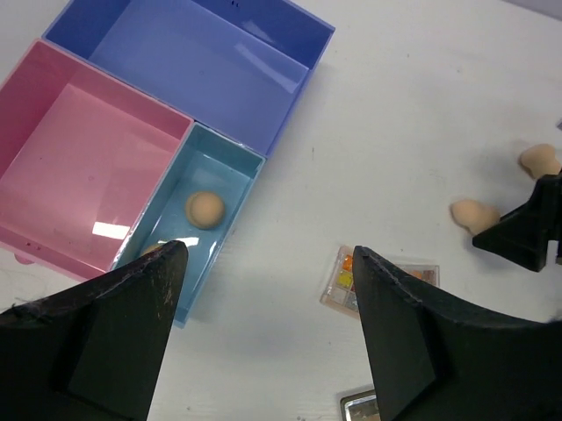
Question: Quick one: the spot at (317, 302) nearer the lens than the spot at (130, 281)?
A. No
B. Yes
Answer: A

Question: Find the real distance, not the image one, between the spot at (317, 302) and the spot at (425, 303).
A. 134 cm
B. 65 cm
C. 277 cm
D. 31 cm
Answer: D

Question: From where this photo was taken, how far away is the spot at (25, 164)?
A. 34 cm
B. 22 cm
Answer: A

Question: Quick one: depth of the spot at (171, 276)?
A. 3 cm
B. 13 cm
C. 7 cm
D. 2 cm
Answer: B

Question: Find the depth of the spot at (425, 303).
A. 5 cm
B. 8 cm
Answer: B

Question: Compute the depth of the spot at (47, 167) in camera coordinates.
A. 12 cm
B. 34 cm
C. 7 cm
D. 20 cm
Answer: B

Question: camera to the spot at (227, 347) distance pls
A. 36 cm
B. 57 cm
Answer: A

